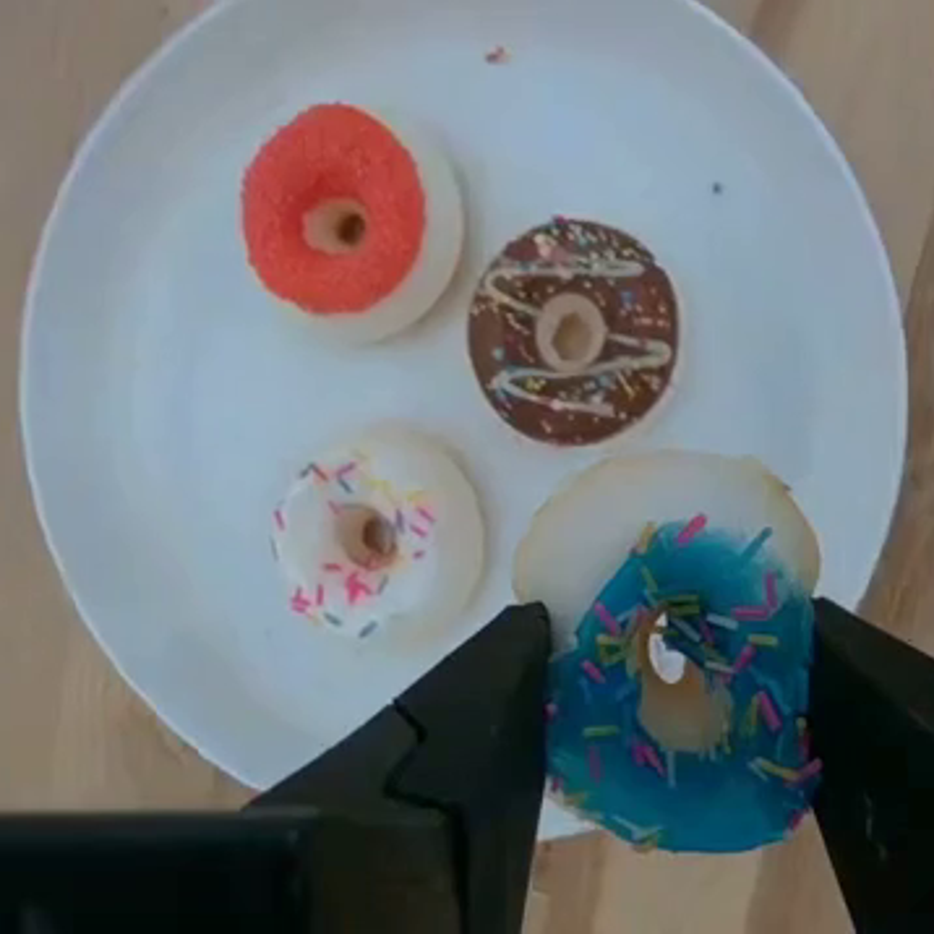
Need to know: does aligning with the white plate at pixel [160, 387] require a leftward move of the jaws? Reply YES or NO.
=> YES
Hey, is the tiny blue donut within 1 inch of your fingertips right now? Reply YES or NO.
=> YES
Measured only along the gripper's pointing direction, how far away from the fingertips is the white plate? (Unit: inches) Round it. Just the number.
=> 4
